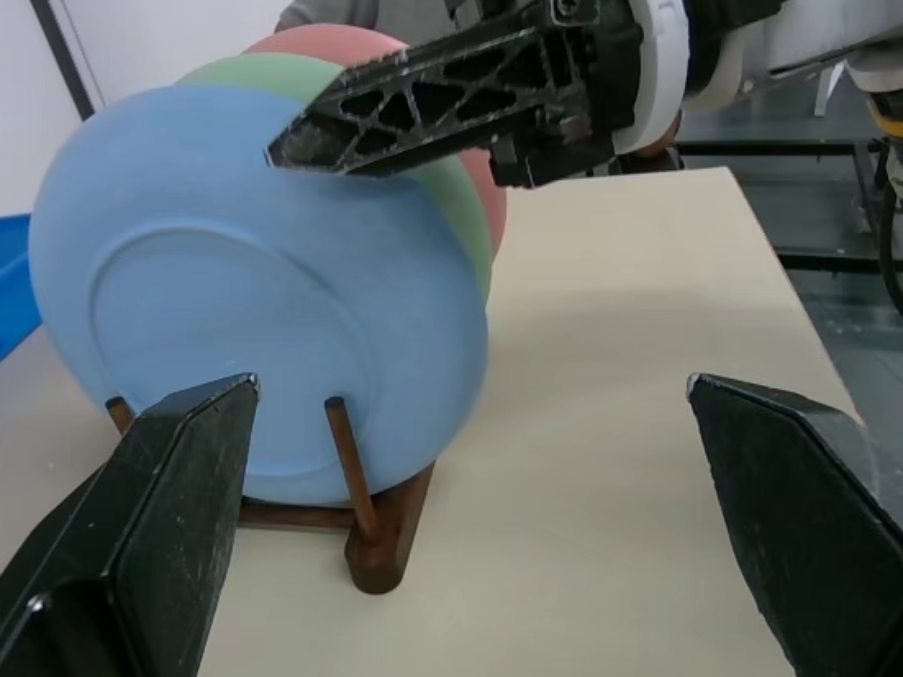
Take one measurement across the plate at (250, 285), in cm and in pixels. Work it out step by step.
Actual span ~ 17.3 cm
Edge pixels: (53, 165), (466, 417)
Span in pixels = sqrt((466 - 53)**2 + (417 - 165)**2) = 484 px
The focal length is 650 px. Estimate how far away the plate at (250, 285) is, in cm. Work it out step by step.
Depth = focal length * actual span / span in pixels = 650 * 17.3 / 484 = 23.2 cm
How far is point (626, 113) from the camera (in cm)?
17.3
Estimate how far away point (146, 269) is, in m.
0.222
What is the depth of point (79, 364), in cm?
26.0
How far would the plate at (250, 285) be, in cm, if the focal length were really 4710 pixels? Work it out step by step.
Depth = focal length * actual span / span in pixels = 4710 * 17.3 / 484 = 168.4 cm
